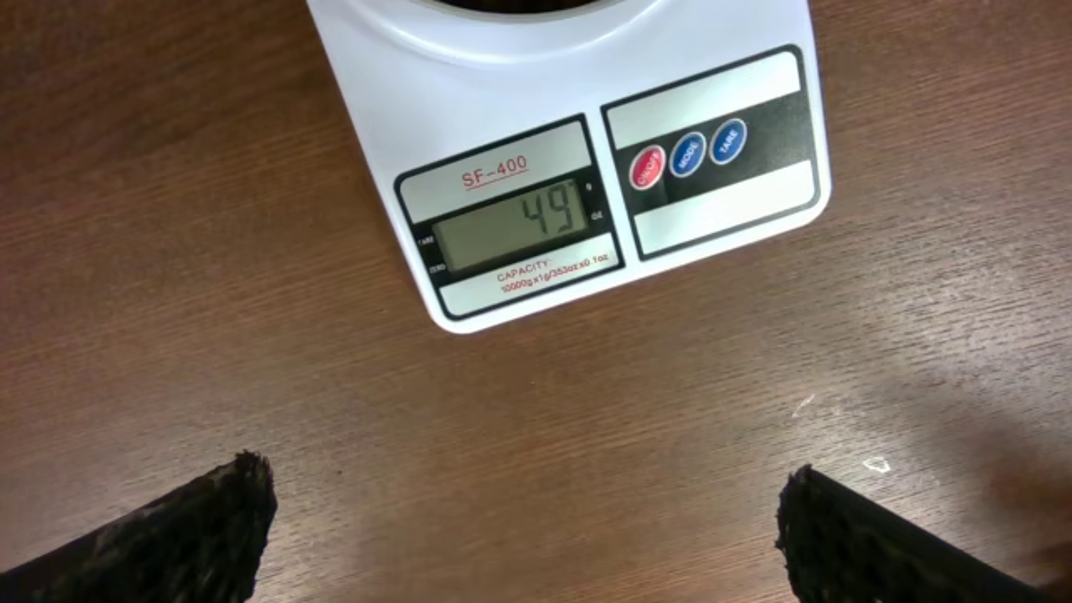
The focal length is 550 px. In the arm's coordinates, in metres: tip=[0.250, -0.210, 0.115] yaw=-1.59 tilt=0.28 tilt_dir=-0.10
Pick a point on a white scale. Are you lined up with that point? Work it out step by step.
White scale: at (570, 185)
Spot straight below the gripper: (527, 331)
Offset right in the image ≈ 0.014 m
Offset up in the image ≈ 0.056 m
Image right, in the arm's axes = (cos(yaw), sin(yaw)) = (cos(-1.59), sin(-1.59)) = (-0.019, -1.000)
Image up, in the arm's axes = (-sin(yaw), cos(yaw)) = (1.000, -0.019)
Move = offset right × image right + offset up × image up = 0.014 × (-0.019, -1.000) + 0.056 × (1.000, -0.019) = (0.056, -0.015) m
New position = tip + move = (0.250, -0.210) + (0.056, -0.015) = (0.306, -0.225) m
Length of the move = √(0.056² + (-0.015)²) = 0.058 m
Lined up (within 0.02 m)? 0.058 ≥ 0.02, so no
